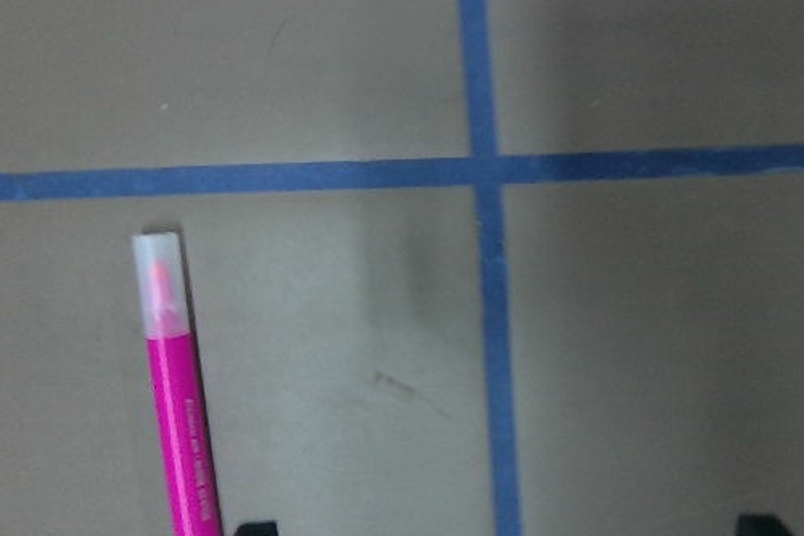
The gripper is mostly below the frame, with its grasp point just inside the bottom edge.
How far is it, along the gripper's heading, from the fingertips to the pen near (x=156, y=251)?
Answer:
110 millimetres from the fingertips.
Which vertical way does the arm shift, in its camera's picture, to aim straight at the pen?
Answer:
It has to go up to point at the pen.
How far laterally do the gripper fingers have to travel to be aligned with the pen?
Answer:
Close to 116 millimetres to the left.
